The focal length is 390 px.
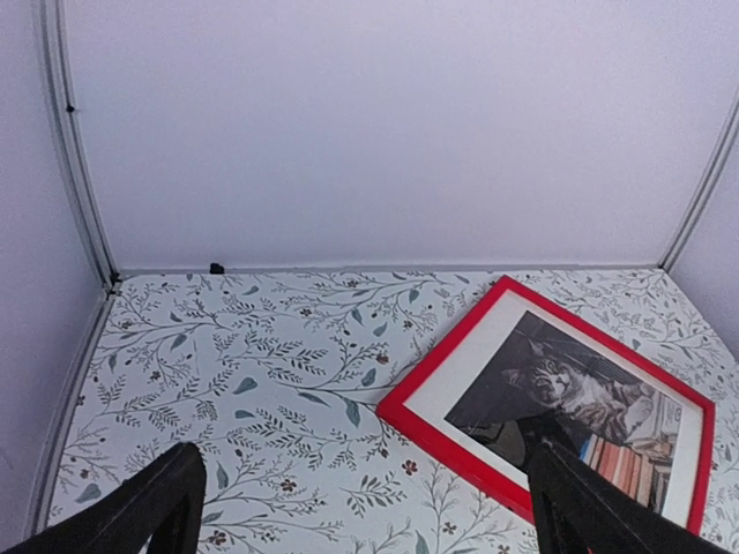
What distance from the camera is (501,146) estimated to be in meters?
0.543

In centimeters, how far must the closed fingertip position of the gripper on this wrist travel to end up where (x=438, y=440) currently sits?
33.7

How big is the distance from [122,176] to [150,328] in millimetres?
222

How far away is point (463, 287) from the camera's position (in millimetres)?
618

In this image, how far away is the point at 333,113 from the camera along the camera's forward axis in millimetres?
483

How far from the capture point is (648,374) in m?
0.487

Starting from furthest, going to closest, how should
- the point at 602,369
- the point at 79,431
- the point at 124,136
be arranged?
the point at 602,369
the point at 124,136
the point at 79,431

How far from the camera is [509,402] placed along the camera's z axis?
44.1cm

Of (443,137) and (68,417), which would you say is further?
(443,137)

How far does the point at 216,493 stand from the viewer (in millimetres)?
331

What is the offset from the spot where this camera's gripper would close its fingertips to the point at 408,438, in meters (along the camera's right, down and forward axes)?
(0.046, 0.132, 0.314)

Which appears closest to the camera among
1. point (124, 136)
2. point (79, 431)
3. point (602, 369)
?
point (79, 431)

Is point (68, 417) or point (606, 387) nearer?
point (68, 417)

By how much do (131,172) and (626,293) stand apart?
884mm

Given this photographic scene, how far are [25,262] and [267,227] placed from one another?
1.151ft

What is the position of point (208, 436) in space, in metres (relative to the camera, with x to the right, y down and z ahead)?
(-0.171, 0.179, 0.379)

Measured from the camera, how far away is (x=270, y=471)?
360mm

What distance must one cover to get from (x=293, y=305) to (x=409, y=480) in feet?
0.950

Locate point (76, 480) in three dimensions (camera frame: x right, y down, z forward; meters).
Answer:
(-0.311, 0.225, 0.302)

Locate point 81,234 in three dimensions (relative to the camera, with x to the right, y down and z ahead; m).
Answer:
(-0.437, -0.056, 0.495)

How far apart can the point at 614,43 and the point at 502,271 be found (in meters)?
0.433

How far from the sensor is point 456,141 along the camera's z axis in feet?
1.738

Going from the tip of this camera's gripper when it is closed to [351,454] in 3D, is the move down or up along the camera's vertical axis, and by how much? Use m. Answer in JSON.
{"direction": "down", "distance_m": 0.142}

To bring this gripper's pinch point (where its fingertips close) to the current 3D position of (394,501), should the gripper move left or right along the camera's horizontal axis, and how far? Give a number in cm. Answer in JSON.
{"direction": "right", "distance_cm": 2.8}

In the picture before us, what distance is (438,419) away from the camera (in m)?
0.416

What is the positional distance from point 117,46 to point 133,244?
30.8 cm

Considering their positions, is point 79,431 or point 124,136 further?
point 124,136
